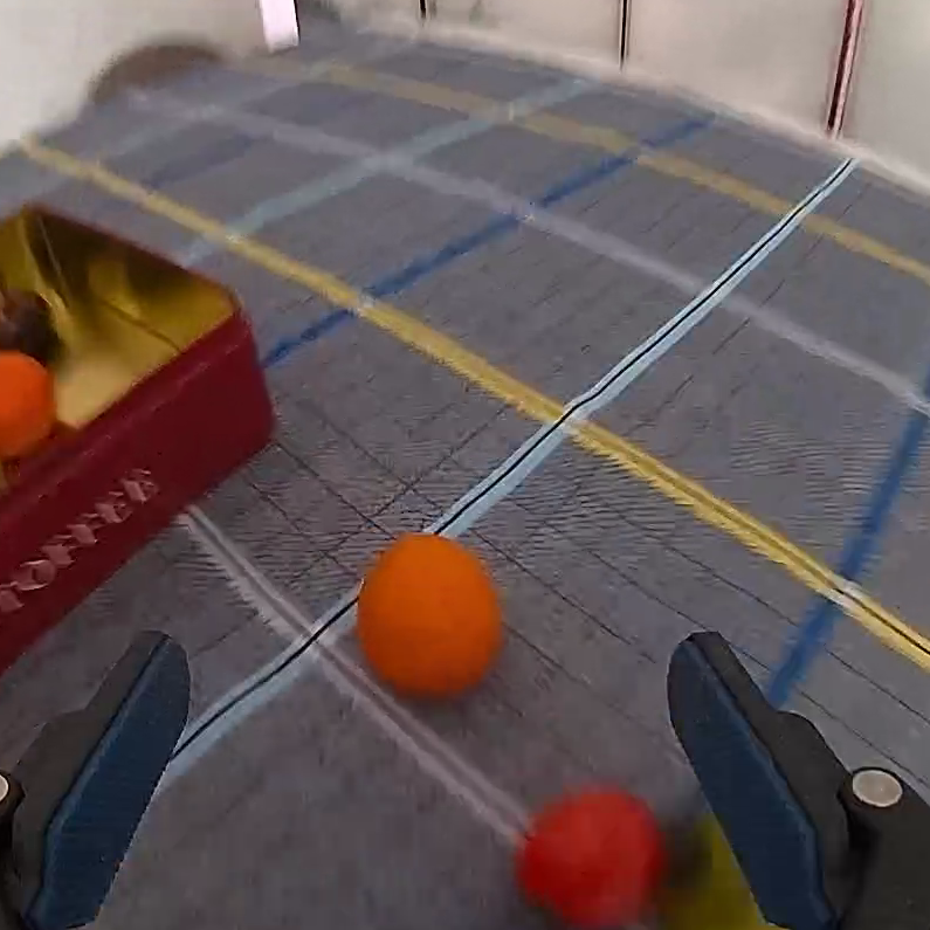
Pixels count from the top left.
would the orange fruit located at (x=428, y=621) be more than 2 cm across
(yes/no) yes
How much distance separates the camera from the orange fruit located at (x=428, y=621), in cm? approx. 16 cm
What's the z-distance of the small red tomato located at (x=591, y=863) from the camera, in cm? approx. 12 cm
